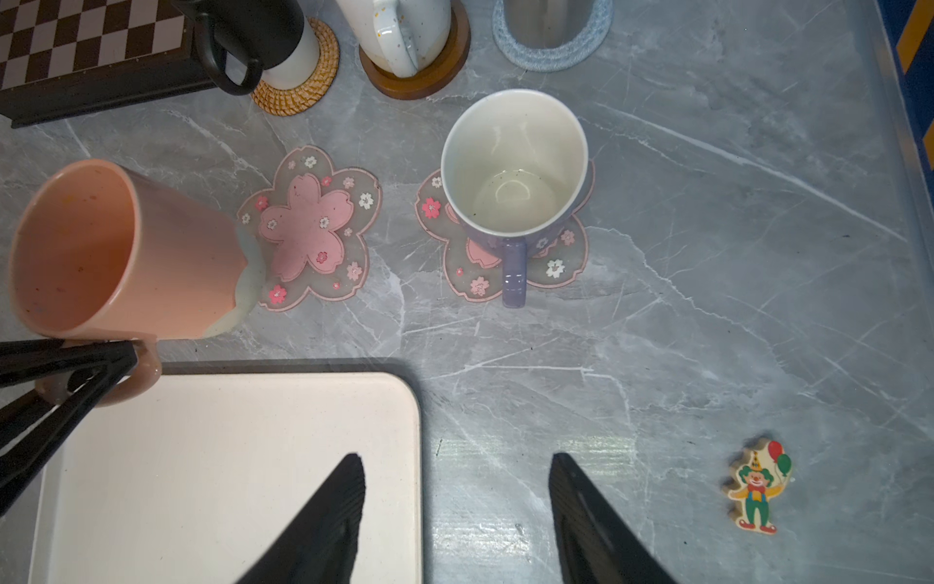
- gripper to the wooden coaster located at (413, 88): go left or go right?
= left
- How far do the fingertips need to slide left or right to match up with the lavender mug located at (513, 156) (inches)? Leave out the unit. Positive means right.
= 1.9
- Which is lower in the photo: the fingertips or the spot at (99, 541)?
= the spot at (99, 541)
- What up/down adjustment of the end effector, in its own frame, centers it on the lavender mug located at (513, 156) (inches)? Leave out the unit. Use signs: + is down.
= -2.2
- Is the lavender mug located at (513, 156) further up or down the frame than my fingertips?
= up
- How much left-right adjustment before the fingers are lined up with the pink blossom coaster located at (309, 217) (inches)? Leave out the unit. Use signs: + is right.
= -5.4
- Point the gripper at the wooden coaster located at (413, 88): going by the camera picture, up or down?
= up
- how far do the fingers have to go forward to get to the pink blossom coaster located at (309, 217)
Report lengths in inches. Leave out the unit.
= 9.8
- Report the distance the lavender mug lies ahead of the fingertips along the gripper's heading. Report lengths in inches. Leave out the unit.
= 8.1
